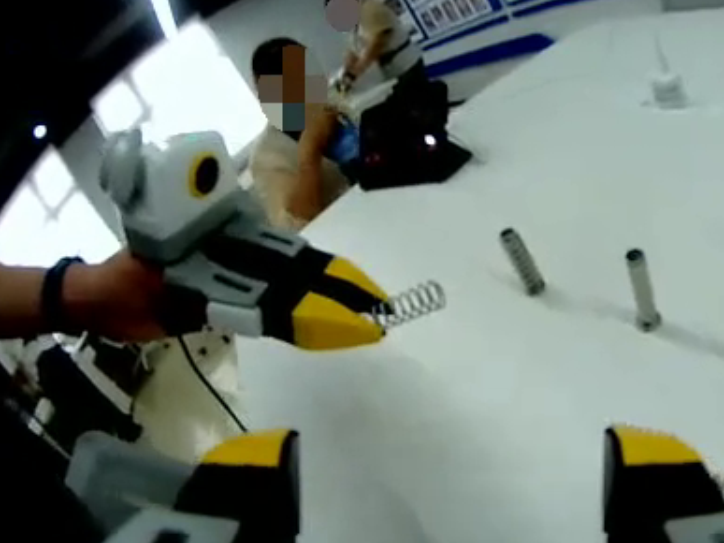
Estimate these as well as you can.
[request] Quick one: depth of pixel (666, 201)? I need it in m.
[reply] 0.242 meters.
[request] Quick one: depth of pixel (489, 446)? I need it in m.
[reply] 0.206 meters.
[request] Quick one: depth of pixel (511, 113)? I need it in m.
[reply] 0.586 meters.
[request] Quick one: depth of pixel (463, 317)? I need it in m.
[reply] 0.304 meters.
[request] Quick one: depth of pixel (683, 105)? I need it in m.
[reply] 0.304 meters.
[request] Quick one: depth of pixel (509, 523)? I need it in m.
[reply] 0.163 meters.
